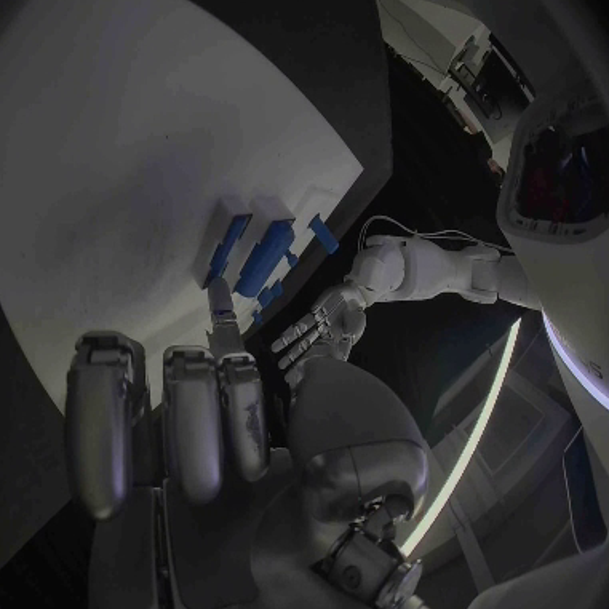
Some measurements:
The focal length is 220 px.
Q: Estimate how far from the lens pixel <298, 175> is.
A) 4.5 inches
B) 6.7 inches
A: B
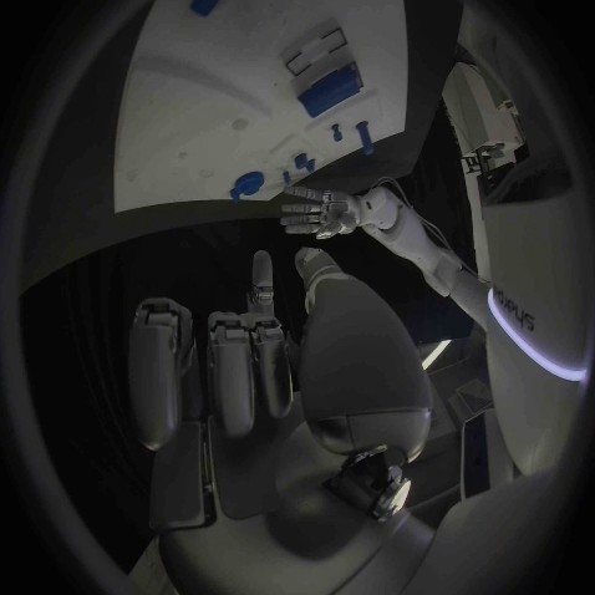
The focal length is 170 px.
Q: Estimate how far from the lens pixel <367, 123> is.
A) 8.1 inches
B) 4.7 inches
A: A
